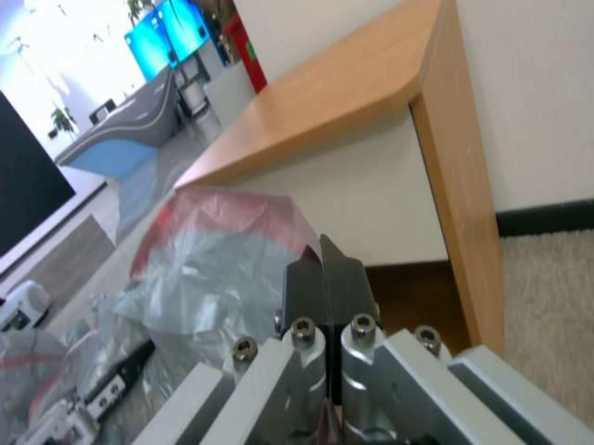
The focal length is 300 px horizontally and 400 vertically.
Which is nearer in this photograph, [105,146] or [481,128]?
[481,128]

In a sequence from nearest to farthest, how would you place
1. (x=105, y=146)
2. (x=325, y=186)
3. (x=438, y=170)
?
1. (x=438, y=170)
2. (x=325, y=186)
3. (x=105, y=146)

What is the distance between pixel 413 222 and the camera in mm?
347

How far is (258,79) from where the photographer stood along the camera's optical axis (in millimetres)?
935

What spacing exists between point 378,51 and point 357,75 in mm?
51

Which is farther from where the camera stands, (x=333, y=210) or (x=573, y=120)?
(x=573, y=120)

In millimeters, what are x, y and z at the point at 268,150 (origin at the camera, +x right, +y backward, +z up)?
(-35, -372, 68)

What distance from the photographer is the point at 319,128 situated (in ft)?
1.06

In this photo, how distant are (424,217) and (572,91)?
421mm

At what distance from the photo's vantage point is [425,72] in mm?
283

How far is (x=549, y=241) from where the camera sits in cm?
63.2

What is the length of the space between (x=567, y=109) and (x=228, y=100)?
37.24 inches

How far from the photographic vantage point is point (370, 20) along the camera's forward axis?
585 millimetres

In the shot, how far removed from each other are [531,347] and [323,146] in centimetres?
47.9

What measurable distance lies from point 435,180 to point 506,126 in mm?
410

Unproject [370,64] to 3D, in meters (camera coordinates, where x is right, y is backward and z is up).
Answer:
(0.092, -0.375, 0.149)

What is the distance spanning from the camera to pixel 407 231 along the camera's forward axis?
35.8 cm

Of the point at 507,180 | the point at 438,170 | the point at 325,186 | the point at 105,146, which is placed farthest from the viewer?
the point at 105,146

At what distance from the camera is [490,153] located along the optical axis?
0.62 meters

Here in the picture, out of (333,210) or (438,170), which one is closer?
(438,170)

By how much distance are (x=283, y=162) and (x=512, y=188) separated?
55.1 centimetres

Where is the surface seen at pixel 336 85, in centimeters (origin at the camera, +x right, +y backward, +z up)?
(5.1, -39.5, 13.6)

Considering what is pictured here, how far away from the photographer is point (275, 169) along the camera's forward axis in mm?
390
